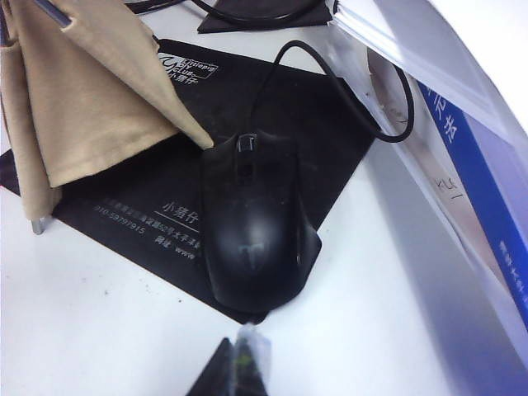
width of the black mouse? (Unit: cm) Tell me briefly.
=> Approximately 6 centimeters.
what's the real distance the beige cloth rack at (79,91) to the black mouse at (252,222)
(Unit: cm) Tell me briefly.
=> That's roughly 11 centimeters.
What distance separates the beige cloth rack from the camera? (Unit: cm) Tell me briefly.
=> Depth: 20 centimeters.
